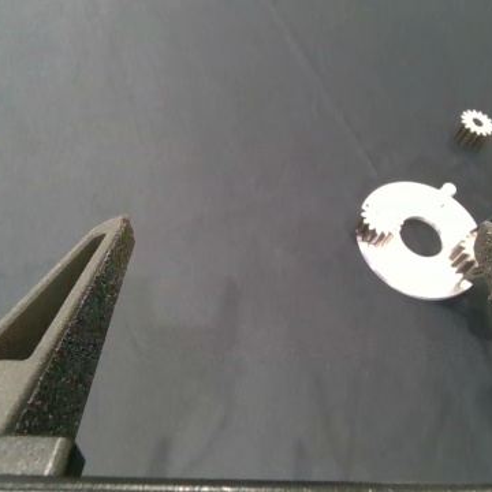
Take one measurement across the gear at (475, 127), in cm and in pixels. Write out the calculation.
True size ~ 4.4 cm
Endpoints: (471, 146), (480, 113)
Size in the image = sqrt((480 - 471)**2 + (146 - 113)**2) = 34 px
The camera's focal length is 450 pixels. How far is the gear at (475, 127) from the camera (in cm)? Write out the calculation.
Depth = focal length * true size / size in the image = 450 * 4.4 / 34 = 58.2 cm
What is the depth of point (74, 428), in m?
0.088
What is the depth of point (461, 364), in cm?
40.8
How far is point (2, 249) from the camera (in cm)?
39.6
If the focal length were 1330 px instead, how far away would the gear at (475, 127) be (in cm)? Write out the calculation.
Depth = focal length * true size / size in the image = 1330 * 4.4 / 34 = 172.1 cm
